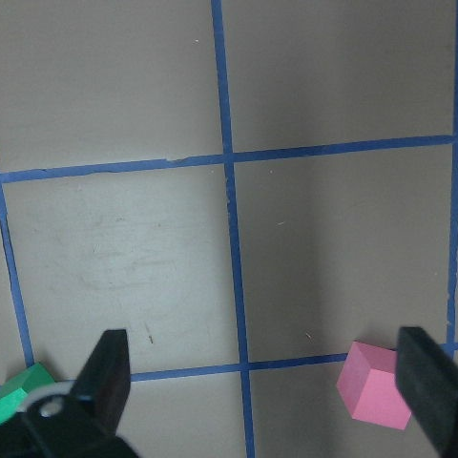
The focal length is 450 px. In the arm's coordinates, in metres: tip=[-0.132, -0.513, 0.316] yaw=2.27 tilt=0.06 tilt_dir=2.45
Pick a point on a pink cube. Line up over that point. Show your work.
Pink cube: at (371, 396)
Where the gripper would land: (231, 205)
Error right in the image ≈ 0.140 m
Error up in the image ≈ -0.192 m
Image right, in the arm's axes = (cos(yaw), sin(yaw)) = (cos(2.27), sin(2.27)) = (-0.644, 0.765)
Image up, in the arm's axes = (-sin(yaw), cos(yaw)) = (-0.765, -0.644)
Move = error right × image right + error up × image up = 0.140 × (-0.644, 0.765) + (-0.192) × (-0.765, -0.644) = (0.057, 0.231) m
Goal = tip + move = (-0.132, -0.513) + (0.057, 0.231) = (-0.075, -0.282) m
Length of the move = √(0.057² + 0.231²) = 0.238 m
Already lined up (within 0.02 m)? 0.238 ≥ 0.02, so no
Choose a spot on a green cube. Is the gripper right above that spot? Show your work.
Green cube: at (3, 405)
Where the gripper would land: (231, 205)
Error right in the image ≈ -0.239 m
Error up in the image ≈ -0.197 m
Image right, in the arm's axes = (cos(yaw), sin(yaw)) = (cos(2.27), sin(2.27)) = (-0.644, 0.765)
Image up, in the arm's axes = (-sin(yaw), cos(yaw)) = (-0.765, -0.644)
Move = error right × image right + error up × image up = -0.239 × (-0.644, 0.765) + (-0.197) × (-0.765, -0.644) = (0.305, -0.056) m
Goal = tip + move = (-0.132, -0.513) + (0.305, -0.056) = (0.173, -0.569) m
Length of the move = √(0.305² + (-0.056)²) = 0.310 m
Lined up (within 0.02 m)? 0.310 ≥ 0.02, so no
